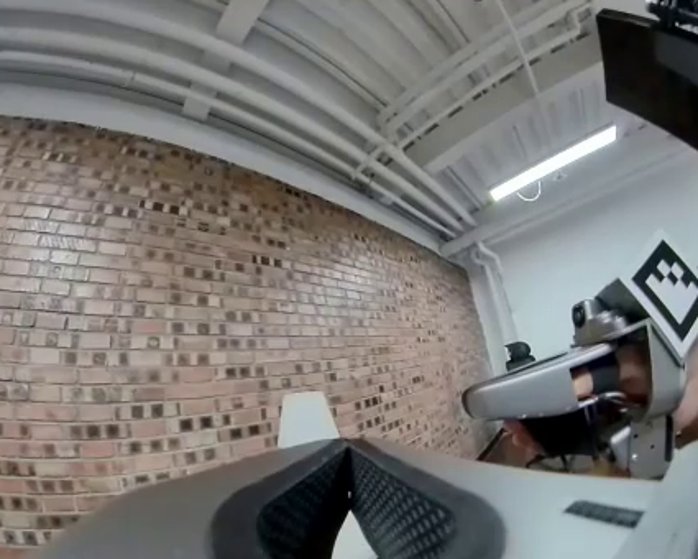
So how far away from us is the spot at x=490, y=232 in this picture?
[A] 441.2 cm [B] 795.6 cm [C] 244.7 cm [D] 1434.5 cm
[C] 244.7 cm
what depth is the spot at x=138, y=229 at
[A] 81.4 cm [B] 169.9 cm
[A] 81.4 cm
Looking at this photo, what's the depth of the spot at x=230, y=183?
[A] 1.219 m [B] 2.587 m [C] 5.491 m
[A] 1.219 m
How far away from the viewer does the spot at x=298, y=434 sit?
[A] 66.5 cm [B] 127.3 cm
[A] 66.5 cm
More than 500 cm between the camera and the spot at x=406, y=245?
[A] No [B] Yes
[A] No
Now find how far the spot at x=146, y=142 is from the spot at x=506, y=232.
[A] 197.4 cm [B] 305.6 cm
[B] 305.6 cm
